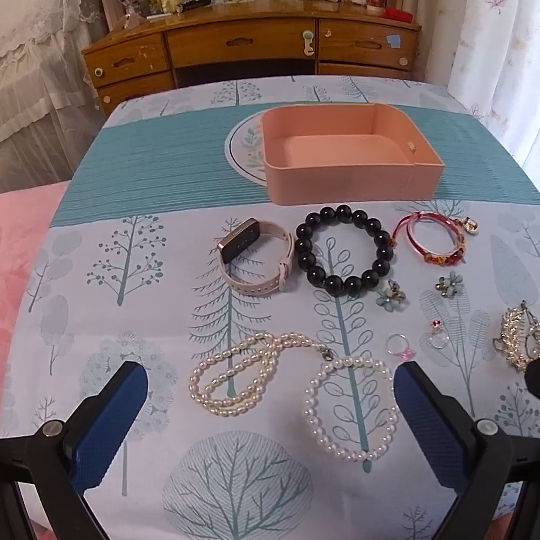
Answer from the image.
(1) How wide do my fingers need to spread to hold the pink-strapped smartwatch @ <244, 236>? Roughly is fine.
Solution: 6 centimetres
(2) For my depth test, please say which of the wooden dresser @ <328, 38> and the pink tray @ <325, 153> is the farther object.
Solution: the wooden dresser
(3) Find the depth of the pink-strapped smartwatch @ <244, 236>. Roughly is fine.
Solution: 26 centimetres
